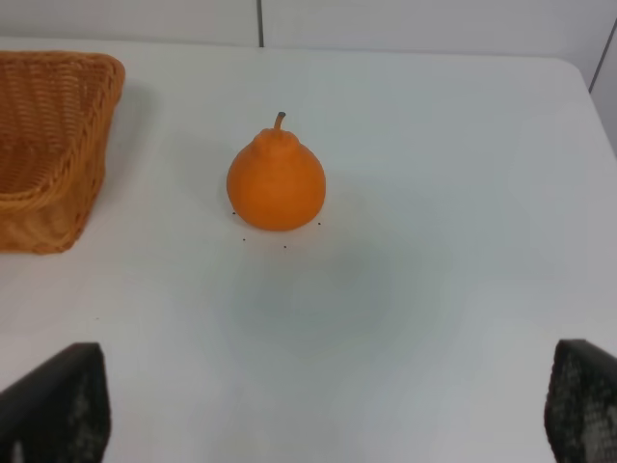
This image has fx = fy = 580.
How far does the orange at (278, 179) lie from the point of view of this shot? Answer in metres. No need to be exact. 0.46
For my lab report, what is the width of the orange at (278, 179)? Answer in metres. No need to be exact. 0.08
